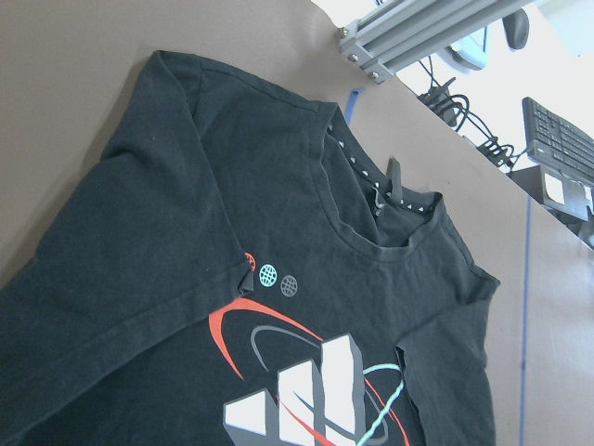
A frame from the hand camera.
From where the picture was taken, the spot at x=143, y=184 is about 29.4 centimetres away.
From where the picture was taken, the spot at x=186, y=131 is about 31.5 centimetres away.
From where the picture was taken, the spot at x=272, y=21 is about 39.7 centimetres away.
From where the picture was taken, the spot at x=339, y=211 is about 41.5 centimetres away.
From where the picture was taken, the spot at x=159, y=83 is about 30.9 centimetres away.
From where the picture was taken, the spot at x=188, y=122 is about 31.7 centimetres away.
